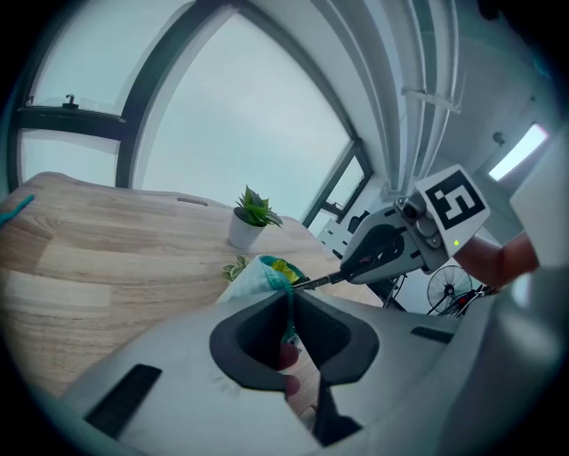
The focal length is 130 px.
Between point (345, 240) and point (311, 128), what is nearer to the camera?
point (311, 128)

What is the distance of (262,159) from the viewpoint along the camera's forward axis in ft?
3.03

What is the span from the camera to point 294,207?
1.47 meters

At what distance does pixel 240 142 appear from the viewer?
2.477ft

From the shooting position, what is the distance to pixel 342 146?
1.30 metres

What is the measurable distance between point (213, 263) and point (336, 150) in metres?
1.52

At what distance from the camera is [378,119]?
84.5cm

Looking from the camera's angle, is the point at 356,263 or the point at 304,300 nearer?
the point at 304,300

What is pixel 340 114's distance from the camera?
96.5 cm

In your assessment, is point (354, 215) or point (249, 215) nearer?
point (249, 215)

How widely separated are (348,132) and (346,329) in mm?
1668

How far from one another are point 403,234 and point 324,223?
1.93 metres

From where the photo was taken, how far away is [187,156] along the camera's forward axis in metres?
0.61

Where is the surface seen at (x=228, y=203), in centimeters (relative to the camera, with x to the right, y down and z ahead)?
(-44.7, -17.5, 97.5)

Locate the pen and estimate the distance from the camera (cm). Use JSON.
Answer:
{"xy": [320, 281], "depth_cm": 15.7}

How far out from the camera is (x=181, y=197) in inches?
17.31

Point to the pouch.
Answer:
(263, 274)

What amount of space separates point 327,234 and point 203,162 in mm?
1181

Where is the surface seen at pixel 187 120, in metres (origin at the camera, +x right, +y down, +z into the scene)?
(-0.529, -0.560, 0.499)
